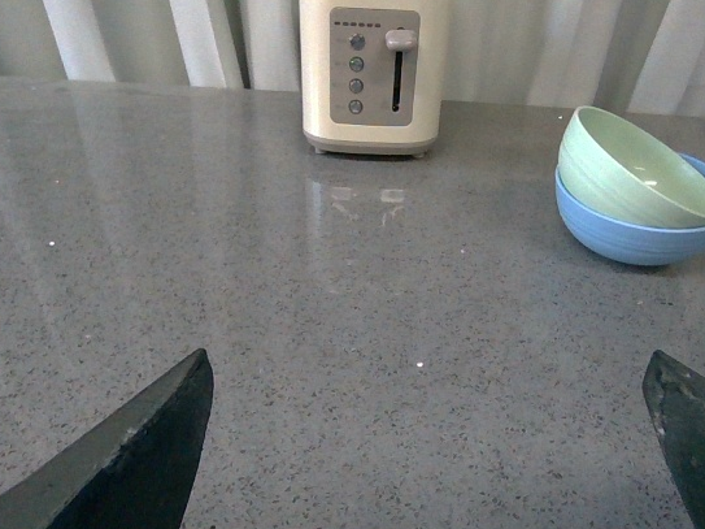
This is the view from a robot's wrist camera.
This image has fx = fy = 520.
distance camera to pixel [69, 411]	27.5 centimetres.
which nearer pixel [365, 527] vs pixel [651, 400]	Pixel [651, 400].
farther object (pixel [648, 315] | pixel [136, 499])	Pixel [648, 315].
